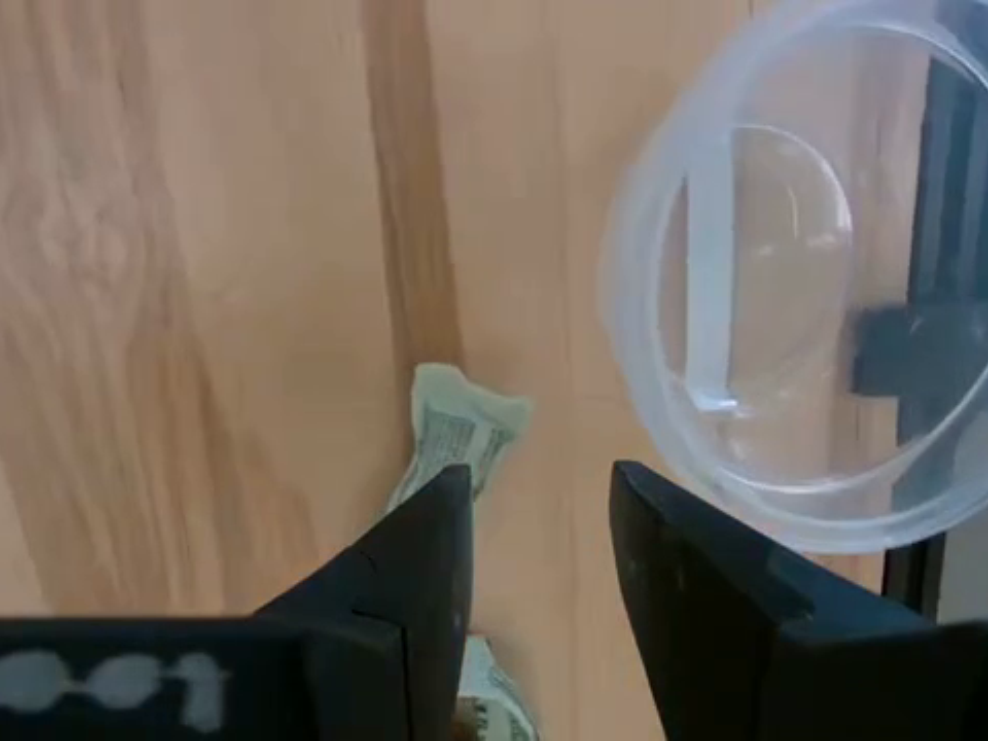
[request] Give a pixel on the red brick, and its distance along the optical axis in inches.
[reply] I can't see the red brick here.
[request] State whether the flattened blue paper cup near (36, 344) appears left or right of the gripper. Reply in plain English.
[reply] I can't see the flattened blue paper cup here.
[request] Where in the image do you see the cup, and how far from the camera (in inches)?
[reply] (857, 268), 7.0 inches
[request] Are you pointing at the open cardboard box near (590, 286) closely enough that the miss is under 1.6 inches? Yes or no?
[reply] There isn't an open cardboard box in this view.
